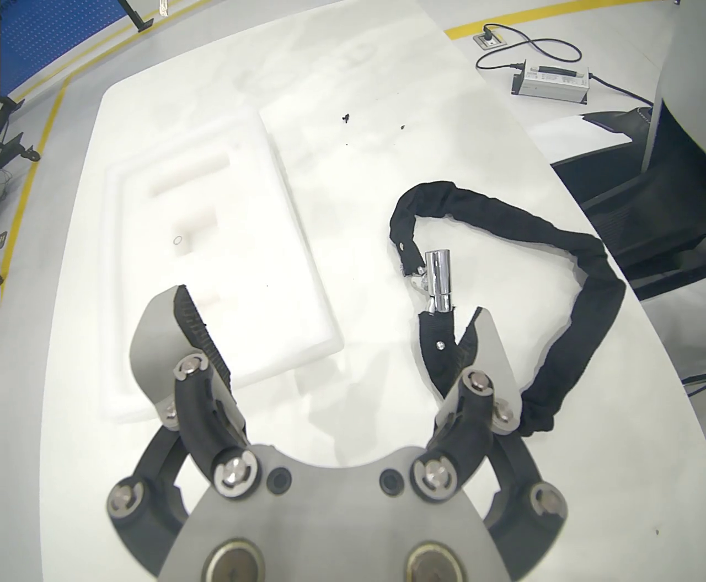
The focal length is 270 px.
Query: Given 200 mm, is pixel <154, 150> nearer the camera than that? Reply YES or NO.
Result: NO
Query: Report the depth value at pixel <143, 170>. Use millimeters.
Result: 309 mm
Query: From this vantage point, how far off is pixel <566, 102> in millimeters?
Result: 962 mm
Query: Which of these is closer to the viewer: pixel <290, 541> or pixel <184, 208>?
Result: pixel <290, 541>
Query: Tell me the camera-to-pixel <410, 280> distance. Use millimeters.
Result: 242 mm
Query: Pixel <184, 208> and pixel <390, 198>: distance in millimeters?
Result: 221 mm
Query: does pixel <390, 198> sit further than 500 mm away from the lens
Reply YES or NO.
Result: NO
